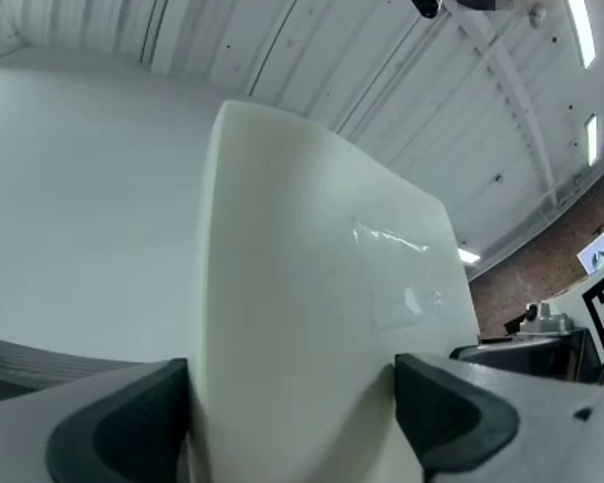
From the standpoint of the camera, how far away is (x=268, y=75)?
53.65 inches

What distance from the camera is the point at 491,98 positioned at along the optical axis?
170.4 centimetres

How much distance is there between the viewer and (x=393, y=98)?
5.463 ft

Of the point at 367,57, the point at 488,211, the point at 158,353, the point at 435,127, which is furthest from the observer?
the point at 488,211

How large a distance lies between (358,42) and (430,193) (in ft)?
6.549

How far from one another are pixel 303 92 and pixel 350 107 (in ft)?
1.349

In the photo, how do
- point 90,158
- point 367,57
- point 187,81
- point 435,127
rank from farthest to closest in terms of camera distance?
point 435,127, point 367,57, point 187,81, point 90,158

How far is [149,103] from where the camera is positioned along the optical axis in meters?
0.807

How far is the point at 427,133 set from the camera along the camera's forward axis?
77.93 inches

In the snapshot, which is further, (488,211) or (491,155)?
(488,211)

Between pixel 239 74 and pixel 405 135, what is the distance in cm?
153.2

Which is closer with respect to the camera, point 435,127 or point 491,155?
point 435,127

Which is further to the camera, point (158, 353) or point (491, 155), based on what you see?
point (491, 155)

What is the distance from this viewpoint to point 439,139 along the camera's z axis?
2.053 meters

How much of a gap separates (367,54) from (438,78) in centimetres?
69.2

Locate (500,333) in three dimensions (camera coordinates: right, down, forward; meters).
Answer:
(4.400, 2.001, 3.960)

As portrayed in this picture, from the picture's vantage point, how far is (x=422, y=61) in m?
1.430

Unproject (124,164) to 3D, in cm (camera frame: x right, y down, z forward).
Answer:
(-52.2, -23.3, 56.6)

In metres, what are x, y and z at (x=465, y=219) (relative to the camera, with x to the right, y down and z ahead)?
(2.636, -0.375, 3.285)

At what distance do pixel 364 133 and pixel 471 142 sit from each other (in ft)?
4.450

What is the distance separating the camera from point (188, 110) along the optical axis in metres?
0.916

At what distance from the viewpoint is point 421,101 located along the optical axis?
1.707 metres

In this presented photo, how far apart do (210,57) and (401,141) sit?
5.704 ft
